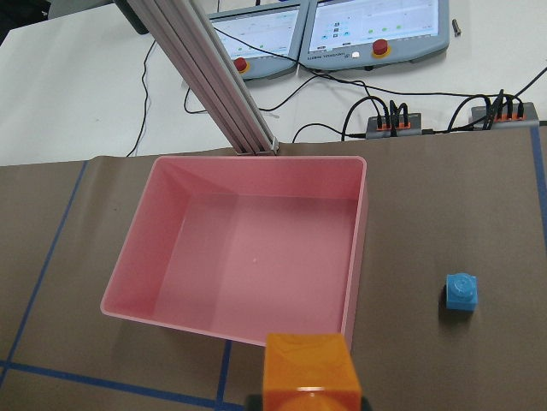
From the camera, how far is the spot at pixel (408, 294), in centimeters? Roughly 49.7 cm.
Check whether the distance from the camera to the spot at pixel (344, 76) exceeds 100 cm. No.
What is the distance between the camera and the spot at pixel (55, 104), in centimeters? Roughly 115.2 cm.
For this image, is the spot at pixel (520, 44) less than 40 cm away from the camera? No.
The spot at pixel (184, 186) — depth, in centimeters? Roughly 65.7 cm.
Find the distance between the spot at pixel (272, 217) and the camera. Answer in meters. Roughly 0.609 m.
